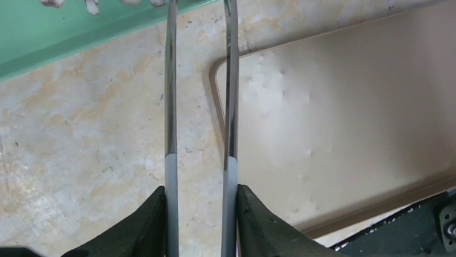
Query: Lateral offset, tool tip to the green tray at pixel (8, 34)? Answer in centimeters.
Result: 14.0 cm to the left
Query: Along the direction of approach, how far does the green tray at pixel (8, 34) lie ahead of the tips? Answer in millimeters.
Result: ~130 mm
